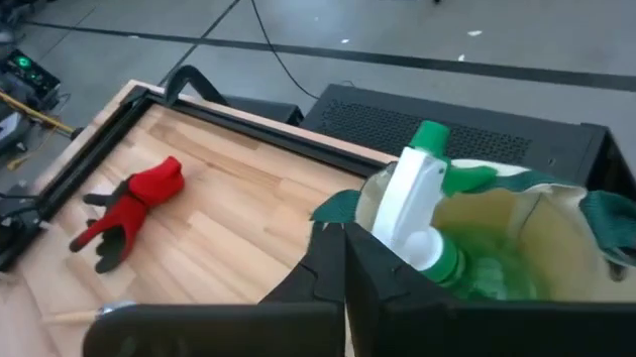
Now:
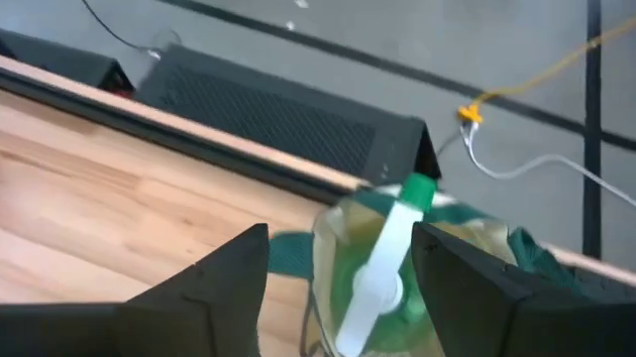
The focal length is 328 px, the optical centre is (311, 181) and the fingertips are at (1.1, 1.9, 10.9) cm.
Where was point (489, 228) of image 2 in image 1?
[558, 193]
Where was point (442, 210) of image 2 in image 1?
[507, 179]
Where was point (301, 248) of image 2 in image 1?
[345, 202]
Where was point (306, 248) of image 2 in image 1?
[351, 202]
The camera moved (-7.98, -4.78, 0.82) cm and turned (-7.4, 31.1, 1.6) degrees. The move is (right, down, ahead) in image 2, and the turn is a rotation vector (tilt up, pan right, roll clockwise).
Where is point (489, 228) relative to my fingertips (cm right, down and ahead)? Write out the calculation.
Same point in image 1: (558, 193)
Lens distortion: small
Without the rotation = (558, 193) rotated by (7.4, -31.1, -1.6) degrees = (345, 148)
Shift in x = 345 - 489 = -144 px
Pixels from centre = 345 - 311 = 34 px
Depth = (focal length * move right - pixels from centre * move ahead) / shift = (328 * (-7.98) - 34 * 0.82) / (-144) = (-2617.44 - 27.88) / (-144) = -2645.32 / (-144) = 18.4 cm
Right of the camera = (x - centre x) * depth / focal length = (489 - 311) * 18.4 / 328 = 10.0 cm
Down from the camera = (y - centre y) * depth / focal length = (228 - 181) * 18.4 / 328 = 2.6 cm
From the fingertips = (right, down, depth) - fingertips = (10.0, 2.6, 18.4) - (1.1, 1.9, 10.9) = (8.9, 0.7, 7.5) cm
Would the fingertips close on that exact spot? no
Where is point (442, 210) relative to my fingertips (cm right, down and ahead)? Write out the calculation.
Same point in image 1: (507, 179)
Lens distortion: small
Without the rotation = (507, 179) rotated by (7.4, -31.1, -1.6) degrees = (310, 136)
Shift in x = 310 - 442 = -132 px
Pixels from centre = 310 - 311 = -1 px
Depth = (focal length * move right - pixels from centre * move ahead) / shift = (328 * (-7.98) - (-1) * 0.82) / (-132) = (-2617.44 - (-0.82)) / (-132) = -2616.62 / (-132) = 19.8 cm
Right of the camera = (x - centre x) * depth / focal length = (442 - 311) * 19.8 / 328 = 7.9 cm
Down from the camera = (y - centre y) * depth / focal length = (210 - 181) * 19.8 / 328 = 1.8 cm
From the fingertips = (right, down, depth) - fingertips = (7.9, 1.8, 19.8) - (1.1, 1.9, 10.9) = (6.8, -0.1, 8.9) cm
Would the fingertips close on that exact spot? no
